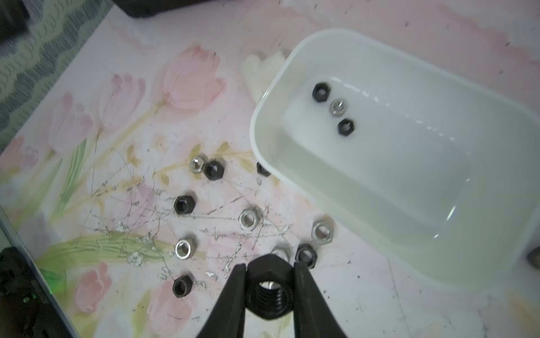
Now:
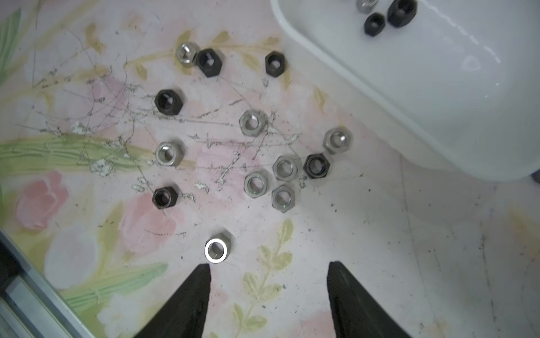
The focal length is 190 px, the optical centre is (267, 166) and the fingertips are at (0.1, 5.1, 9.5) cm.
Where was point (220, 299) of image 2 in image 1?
out of view
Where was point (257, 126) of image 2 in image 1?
[252, 223]
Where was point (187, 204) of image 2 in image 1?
[200, 291]
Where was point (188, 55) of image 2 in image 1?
[198, 164]
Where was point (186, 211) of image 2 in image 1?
[199, 297]
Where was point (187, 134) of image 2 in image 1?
[199, 229]
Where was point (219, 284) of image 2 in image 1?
out of view
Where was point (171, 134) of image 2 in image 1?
[187, 229]
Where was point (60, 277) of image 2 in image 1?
out of view
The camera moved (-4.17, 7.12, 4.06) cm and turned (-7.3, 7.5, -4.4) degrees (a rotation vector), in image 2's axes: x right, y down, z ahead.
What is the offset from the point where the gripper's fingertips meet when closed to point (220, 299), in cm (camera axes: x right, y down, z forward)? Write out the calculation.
Match in image 1: out of view, so can't triangulate
Estimated depth ≈ 19.8 cm
Right of the camera ≈ -4.9 cm
Down from the camera ≈ 13.0 cm
From the fingertips = (right, down, depth) − fingertips = (-4.9, 13.0, 19.8) − (0.1, 5.1, 9.5) = (-5.0, 7.9, 10.3) cm
Between the fingers? no
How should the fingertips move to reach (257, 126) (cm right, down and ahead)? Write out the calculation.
Match in image 1: (252, 223)
Lens distortion: small, but non-square pixels can throw off triangulation
Estimated depth ≈ 19.7 cm
Right of the camera ≈ -1.0 cm
Down from the camera ≈ -3.9 cm
From the fingertips = (right, down, depth) − fingertips = (-1.0, -3.9, 19.7) − (0.1, 5.1, 9.5) = (-1.1, -9.0, 10.2) cm
Between the fingers? no
